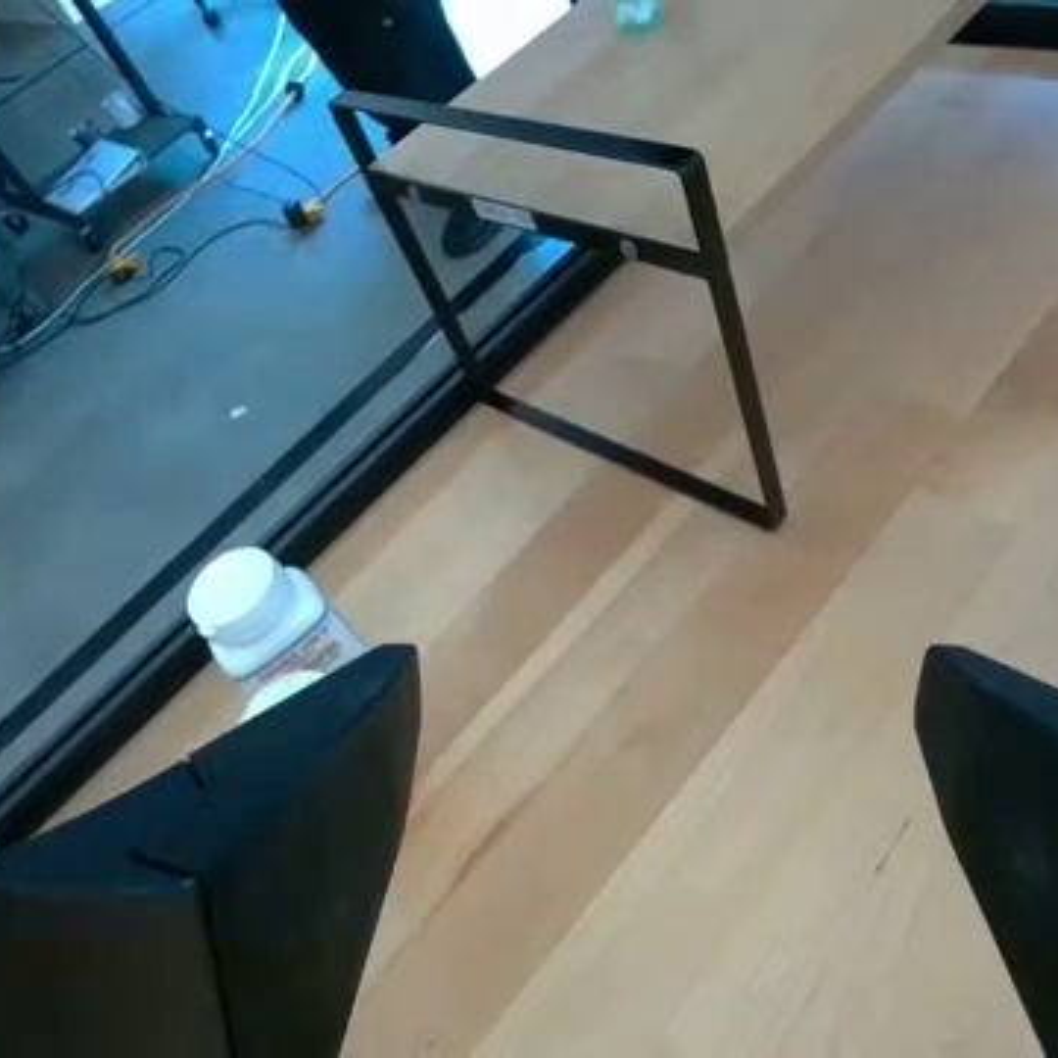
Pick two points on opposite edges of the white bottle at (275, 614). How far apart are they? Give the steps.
Physical size ~ 4.8 cm
Edges: (219, 661), (312, 585)
Size in pixels = sqrt((312 - 219)**2 + (661 - 585)**2) = 120 px
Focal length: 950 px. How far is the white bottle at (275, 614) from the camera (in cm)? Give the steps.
Depth = focal length * physical size / size in pixels = 950 * 4.8 / 120 = 38.0 cm
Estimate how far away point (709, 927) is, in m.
0.327
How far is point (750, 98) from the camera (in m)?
0.373
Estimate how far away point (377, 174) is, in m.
0.433
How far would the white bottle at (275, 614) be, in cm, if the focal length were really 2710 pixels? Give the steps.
Depth = focal length * physical size / size in pixels = 2710 * 4.8 / 120 = 108.4 cm
